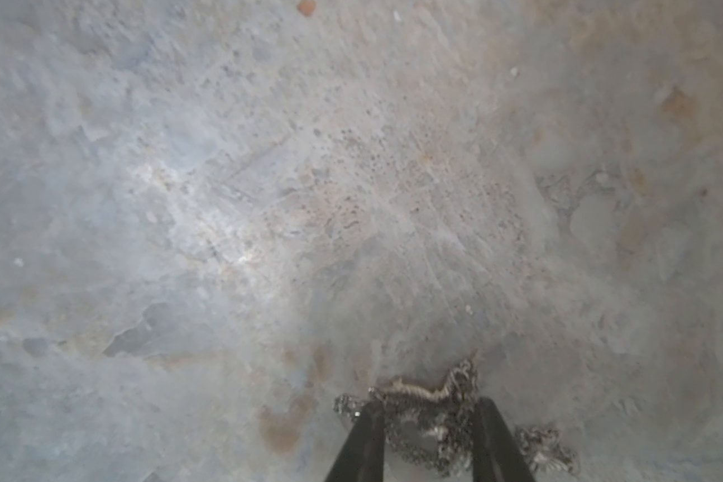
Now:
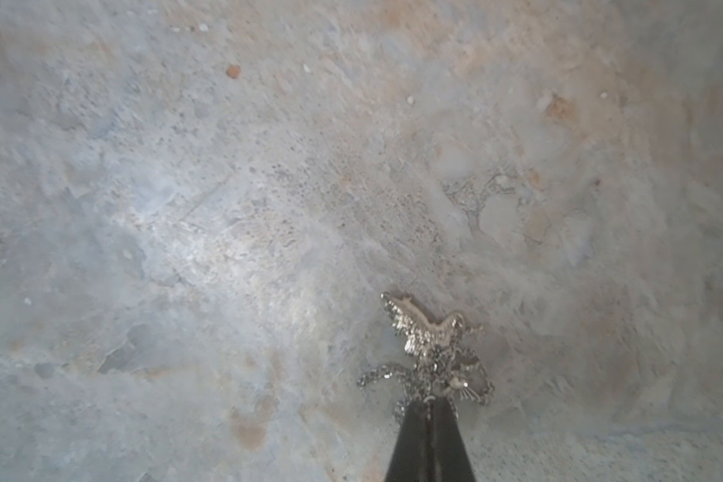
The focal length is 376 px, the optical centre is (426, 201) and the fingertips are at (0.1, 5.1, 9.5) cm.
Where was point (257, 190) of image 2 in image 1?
[319, 157]
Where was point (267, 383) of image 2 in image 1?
[306, 382]
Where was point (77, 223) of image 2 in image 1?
[90, 173]
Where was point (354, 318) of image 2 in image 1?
[416, 317]
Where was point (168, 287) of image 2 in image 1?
[199, 262]
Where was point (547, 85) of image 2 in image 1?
[668, 75]
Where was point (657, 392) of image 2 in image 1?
out of view
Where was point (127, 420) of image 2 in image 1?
[135, 411]
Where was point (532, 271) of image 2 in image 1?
[619, 283]
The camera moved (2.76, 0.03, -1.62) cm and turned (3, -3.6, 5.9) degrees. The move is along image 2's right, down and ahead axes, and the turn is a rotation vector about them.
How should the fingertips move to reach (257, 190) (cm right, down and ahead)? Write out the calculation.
Same point in image 1: (319, 157)
Lens distortion: small
Without the rotation = (319, 157) rotated by (-3, 3.6, -5.9) degrees = (342, 187)
Parallax in x = 342 - 257 = 85 px
Pixels from centre = 342 - 426 = -84 px
Depth = (focal length × move right - pixels from centre × move ahead) / parallax = (376 × 2.76 - (-84) × (-1.62)) / 85 = (1037.76 - 136.08) / 85 = 901.68 / 85 = 10.6 cm
Right of the camera = (x - centre x) × depth / focal length = (257 - 426) × 10.6 / 376 = -4.8 cm
Down from the camera = (y - centre y) × depth / focal length = (190 - 201) × 10.6 / 376 = -0.3 cm
From the fingertips = (right, down, depth) - fingertips = (-4.8, -0.3, 10.6) - (0.1, 5.1, 9.5) = (-4.9, -5.4, 1.1) cm
Would closing now pinch that exact spot? no
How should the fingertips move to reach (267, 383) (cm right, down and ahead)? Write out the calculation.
Same point in image 1: (306, 382)
Lens distortion: small
Without the rotation = (306, 382) rotated by (-3, 3.6, -5.9) degrees = (349, 414)
Parallax in x = 349 - 267 = 82 px
Pixels from centre = 349 - 426 = -77 px
Depth = (focal length × move right - pixels from centre × move ahead) / parallax = (376 × 2.76 - (-77) × (-1.62)) / 82 = (1037.76 - 124.74) / 82 = 913.02 / 82 = 11.1 cm
Right of the camera ≈ -4.7 cm
Down from the camera ≈ 5.1 cm
From the fingertips = (right, down, depth) - fingertips = (-4.7, 5.1, 11.1) - (0.1, 5.1, 9.5) = (-4.8, 0.0, 1.6) cm
Would closing now pinch that exact spot? maybe
